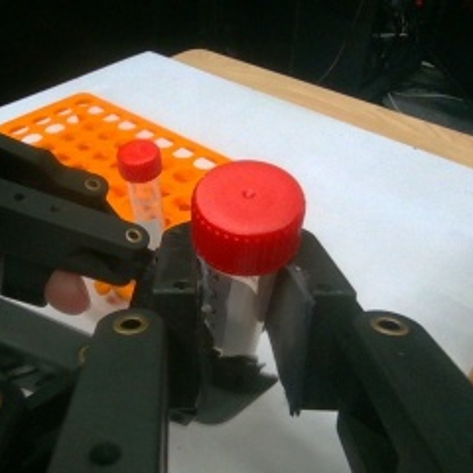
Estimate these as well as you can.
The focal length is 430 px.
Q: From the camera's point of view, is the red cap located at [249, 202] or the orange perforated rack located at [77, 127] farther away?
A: orange perforated rack
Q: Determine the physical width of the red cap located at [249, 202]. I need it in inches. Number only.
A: 0.8
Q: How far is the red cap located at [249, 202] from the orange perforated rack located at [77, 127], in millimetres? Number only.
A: 322
